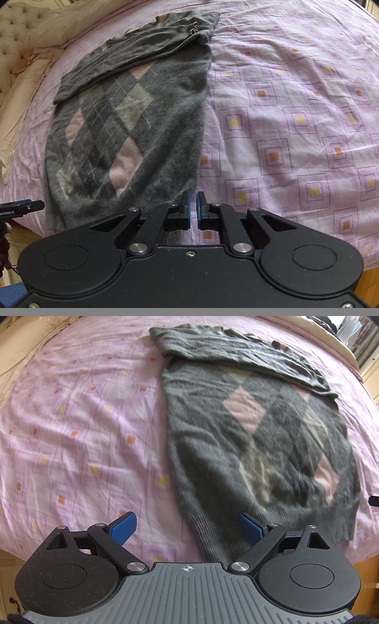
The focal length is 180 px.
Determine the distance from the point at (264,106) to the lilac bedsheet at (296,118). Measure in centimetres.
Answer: 4.2
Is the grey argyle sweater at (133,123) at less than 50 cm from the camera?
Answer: Yes
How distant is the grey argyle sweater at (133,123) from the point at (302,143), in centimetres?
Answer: 22.5
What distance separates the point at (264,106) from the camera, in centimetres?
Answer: 19.8
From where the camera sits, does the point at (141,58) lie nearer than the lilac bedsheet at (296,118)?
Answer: No
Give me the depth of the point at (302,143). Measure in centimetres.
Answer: 16.9
